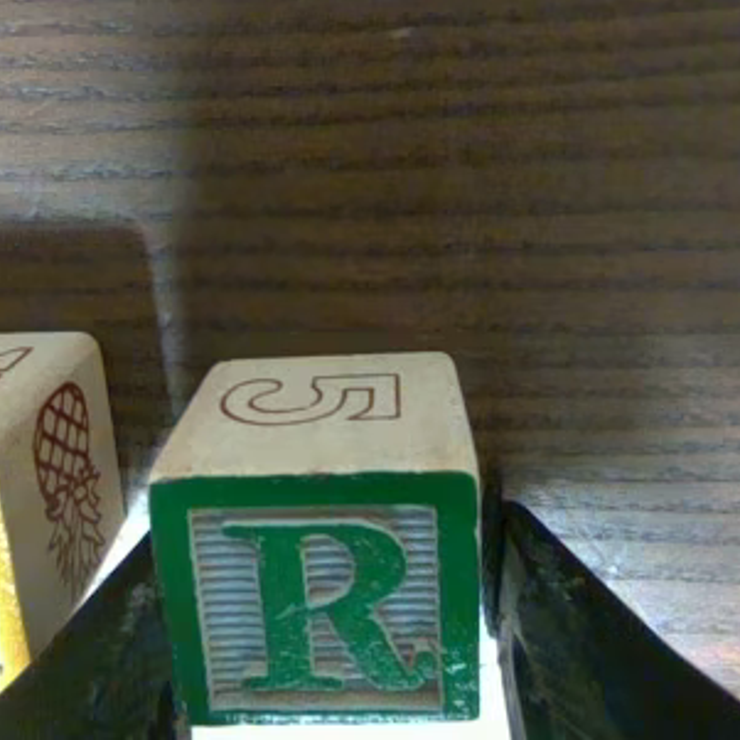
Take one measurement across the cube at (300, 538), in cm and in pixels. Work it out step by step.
Actual span ≈ 2.9 cm
Edges: (156, 542), (478, 535)
Span in pixels = √((478 - 156)² + (542 - 535)²) = 322 px
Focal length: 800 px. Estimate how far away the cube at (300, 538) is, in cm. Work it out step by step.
Distance from the camera = focal length × actual span / span in pixels = 800 × 2.9 / 322 = 7.2 cm
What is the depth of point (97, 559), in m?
0.094
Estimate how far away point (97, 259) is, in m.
0.097
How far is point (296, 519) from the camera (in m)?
0.070
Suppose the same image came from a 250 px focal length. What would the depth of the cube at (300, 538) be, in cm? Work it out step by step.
Distance from the camera = focal length × actual span / span in pixels = 250 × 2.9 / 322 = 2.3 cm
